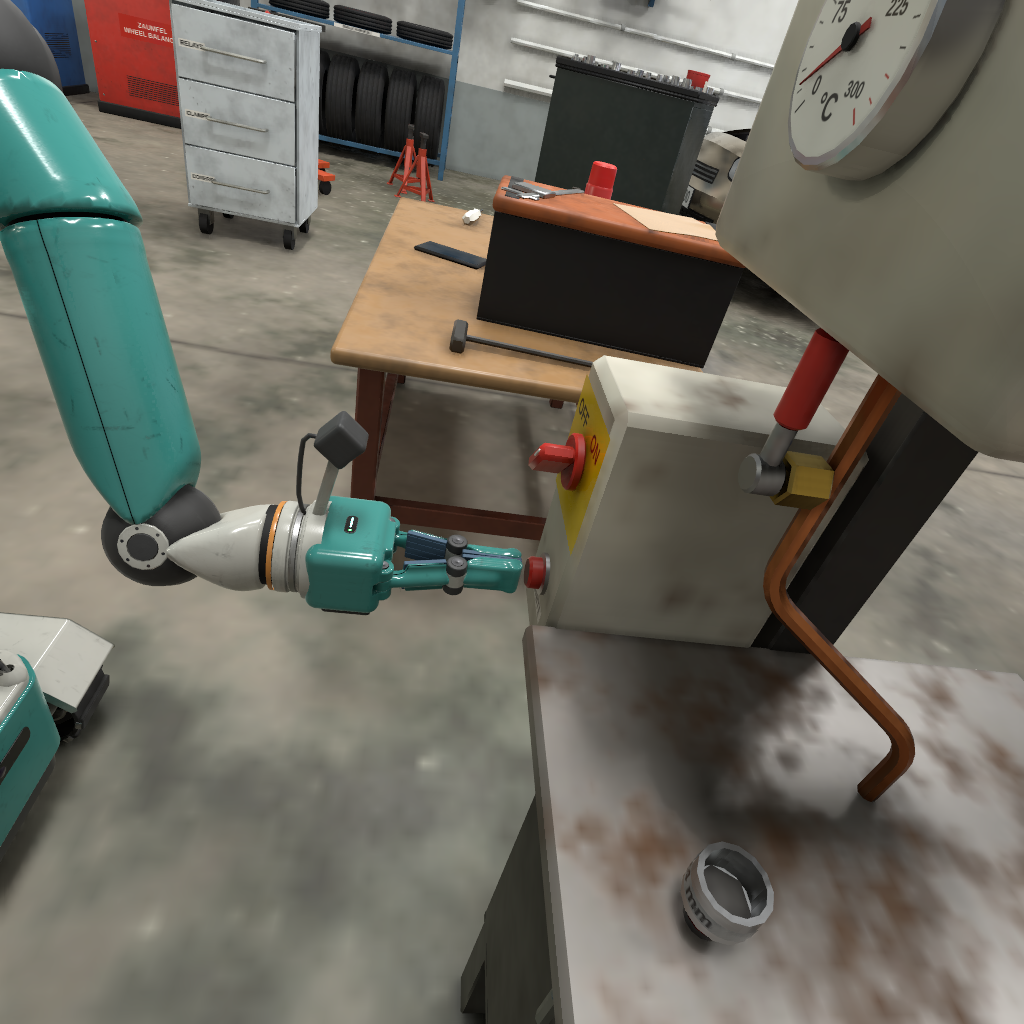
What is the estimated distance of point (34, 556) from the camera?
1.09m

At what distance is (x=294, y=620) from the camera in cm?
109.3

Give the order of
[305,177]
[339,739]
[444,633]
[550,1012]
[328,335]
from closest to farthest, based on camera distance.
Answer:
1. [550,1012]
2. [339,739]
3. [444,633]
4. [328,335]
5. [305,177]

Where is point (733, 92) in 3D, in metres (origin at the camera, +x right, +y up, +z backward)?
(1.771, 3.354, -4.956)

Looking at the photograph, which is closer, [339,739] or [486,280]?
[339,739]

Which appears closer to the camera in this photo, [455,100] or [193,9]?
[193,9]

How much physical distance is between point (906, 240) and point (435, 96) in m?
5.17

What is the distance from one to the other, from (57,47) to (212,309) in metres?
3.97

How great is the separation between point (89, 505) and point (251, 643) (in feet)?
1.61

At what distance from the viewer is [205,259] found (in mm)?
2407

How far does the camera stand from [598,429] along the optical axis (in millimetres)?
373

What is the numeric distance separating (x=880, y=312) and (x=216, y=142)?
288.7cm

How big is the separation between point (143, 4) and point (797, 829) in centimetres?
548.8

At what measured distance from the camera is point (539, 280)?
1.00 m

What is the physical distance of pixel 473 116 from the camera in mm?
4982

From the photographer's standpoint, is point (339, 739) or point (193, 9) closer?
point (339, 739)

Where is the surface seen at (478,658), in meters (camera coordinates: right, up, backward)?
(-0.060, -0.262, -1.108)

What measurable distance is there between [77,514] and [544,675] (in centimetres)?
117.0

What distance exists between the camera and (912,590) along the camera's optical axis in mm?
1559

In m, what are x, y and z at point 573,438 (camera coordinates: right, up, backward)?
(0.040, 0.047, -0.400)

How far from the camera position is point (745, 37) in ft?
15.65

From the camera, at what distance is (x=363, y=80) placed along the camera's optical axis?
4.36 metres

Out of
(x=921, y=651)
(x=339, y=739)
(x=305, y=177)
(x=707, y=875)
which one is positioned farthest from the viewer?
(x=305, y=177)
